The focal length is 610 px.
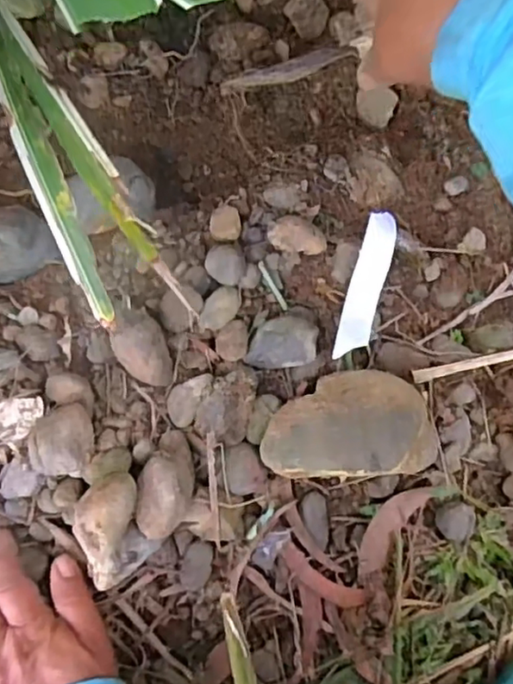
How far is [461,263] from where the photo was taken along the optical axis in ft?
1.568

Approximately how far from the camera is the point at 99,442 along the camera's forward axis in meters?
0.435

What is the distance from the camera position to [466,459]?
470mm

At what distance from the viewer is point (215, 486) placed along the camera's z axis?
42.8cm

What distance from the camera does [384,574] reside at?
44.8 cm

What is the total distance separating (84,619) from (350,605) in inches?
7.21

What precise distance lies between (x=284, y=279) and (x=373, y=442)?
0.470ft

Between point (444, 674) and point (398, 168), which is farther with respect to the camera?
point (398, 168)

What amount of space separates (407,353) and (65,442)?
10.01 inches

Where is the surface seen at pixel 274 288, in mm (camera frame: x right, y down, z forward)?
(14, -41, 468)

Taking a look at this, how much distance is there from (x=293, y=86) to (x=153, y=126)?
126mm

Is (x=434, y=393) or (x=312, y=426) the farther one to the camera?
(x=434, y=393)

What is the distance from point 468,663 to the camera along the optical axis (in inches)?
17.41

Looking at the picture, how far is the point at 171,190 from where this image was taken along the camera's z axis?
537mm

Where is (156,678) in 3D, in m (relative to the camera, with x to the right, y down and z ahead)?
(-0.070, 0.234, 0.440)

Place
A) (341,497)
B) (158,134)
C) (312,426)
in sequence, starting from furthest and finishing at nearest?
1. (158,134)
2. (341,497)
3. (312,426)

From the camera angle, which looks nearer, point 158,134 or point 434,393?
point 434,393

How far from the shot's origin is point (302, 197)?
484 mm

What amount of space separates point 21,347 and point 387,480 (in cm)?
29.4

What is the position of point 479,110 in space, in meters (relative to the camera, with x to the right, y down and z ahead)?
(0.094, -0.097, 0.255)

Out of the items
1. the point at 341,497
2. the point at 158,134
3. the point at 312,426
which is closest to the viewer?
the point at 312,426

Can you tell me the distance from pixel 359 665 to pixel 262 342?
0.760 feet

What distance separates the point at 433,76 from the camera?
265 mm
